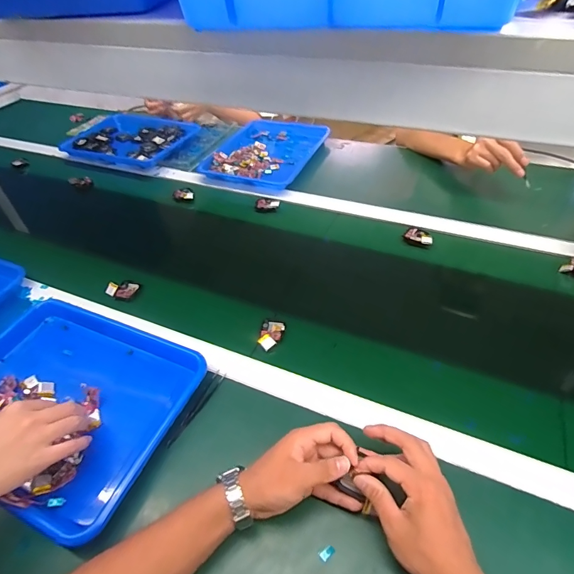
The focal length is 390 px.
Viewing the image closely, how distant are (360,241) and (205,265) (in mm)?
750

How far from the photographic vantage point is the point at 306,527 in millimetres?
412

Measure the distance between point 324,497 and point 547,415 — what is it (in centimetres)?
28.8

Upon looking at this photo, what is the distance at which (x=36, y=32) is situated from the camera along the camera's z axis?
32.1 cm

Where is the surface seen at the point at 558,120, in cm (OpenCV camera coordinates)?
(15.3, -9.4, 21.6)

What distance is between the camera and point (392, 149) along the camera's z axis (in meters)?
0.965

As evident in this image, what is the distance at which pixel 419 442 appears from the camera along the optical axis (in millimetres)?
399

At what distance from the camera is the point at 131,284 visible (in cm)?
66.8

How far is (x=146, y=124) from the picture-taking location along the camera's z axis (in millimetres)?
1139

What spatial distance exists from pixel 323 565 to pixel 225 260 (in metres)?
1.043

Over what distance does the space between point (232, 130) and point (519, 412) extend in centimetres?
95.6

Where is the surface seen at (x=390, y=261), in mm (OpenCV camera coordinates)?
(214, -53, 794)

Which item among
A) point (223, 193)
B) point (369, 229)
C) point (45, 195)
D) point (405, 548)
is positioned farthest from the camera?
point (45, 195)

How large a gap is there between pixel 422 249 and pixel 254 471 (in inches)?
19.88

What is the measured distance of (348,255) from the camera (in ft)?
2.607

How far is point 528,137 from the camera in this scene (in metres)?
0.229

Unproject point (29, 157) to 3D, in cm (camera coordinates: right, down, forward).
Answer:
(-69.8, -35.0, 104.7)

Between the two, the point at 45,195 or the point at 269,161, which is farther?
the point at 45,195

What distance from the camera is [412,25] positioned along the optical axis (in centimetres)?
21.2

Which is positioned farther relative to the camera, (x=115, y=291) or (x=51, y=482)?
(x=115, y=291)

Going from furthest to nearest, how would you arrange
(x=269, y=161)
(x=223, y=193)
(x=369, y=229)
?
(x=269, y=161)
(x=223, y=193)
(x=369, y=229)

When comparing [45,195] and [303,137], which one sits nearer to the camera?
[303,137]

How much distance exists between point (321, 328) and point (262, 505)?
272mm
